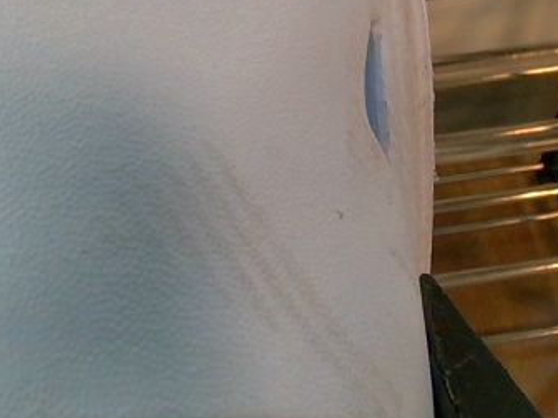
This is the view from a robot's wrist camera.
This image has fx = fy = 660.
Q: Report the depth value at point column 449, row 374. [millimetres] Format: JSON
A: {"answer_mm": 74}
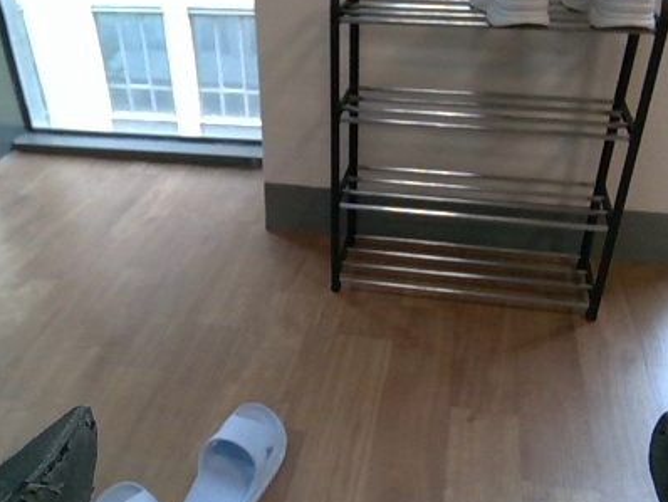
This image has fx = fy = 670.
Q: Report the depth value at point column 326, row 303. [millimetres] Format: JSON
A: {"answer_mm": 1130}
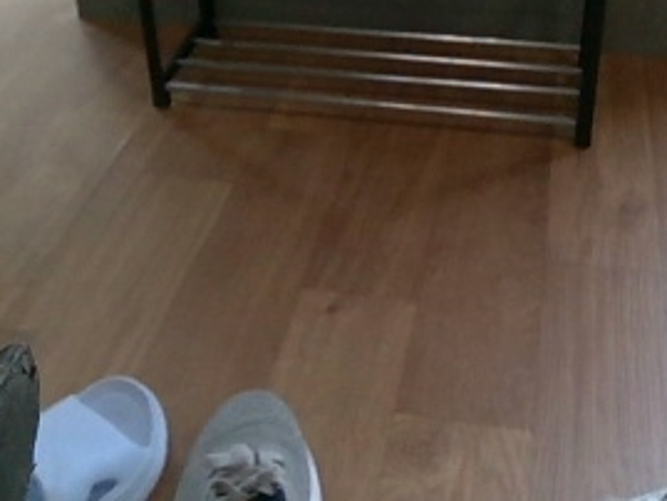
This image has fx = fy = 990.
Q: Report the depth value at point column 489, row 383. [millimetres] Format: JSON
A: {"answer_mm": 814}
